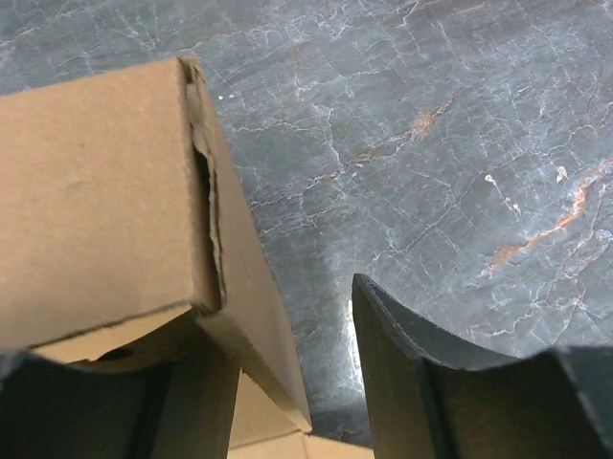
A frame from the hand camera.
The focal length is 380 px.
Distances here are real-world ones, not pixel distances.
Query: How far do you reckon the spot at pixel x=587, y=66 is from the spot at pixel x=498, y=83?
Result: approx 2.5 in
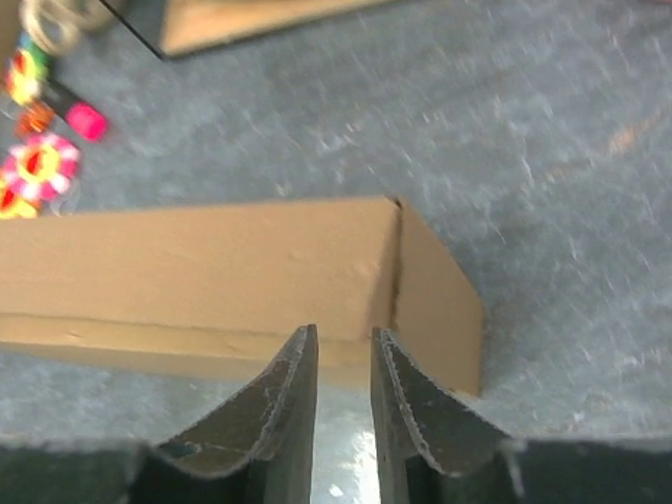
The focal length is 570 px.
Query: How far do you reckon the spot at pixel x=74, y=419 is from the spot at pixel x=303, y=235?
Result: approx 13.8 in
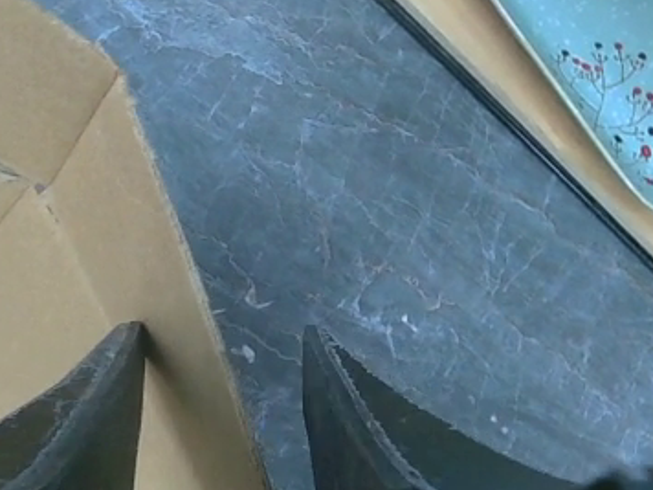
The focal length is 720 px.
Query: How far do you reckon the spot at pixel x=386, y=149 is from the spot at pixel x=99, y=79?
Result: approx 8.7 in
